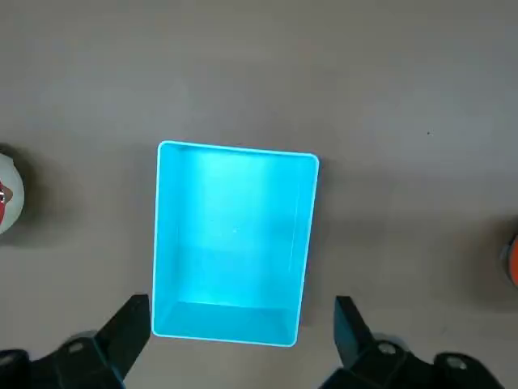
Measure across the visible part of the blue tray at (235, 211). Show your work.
True span ≈ 33.6 cm
Edges: (221, 341), (239, 148)
Span in the image = √((239 - 221)² + (341 - 148)²) = 194 px
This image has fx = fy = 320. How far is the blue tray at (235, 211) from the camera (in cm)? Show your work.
Depth = focal length · true span / span in the image = 320 · 33.6 / 194 = 55.4 cm
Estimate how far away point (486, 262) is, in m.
0.612
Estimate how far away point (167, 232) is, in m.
0.537
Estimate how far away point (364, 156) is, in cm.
57.4
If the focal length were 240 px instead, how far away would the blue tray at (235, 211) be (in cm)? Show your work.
Depth = focal length · true span / span in the image = 240 · 33.6 / 194 = 41.6 cm
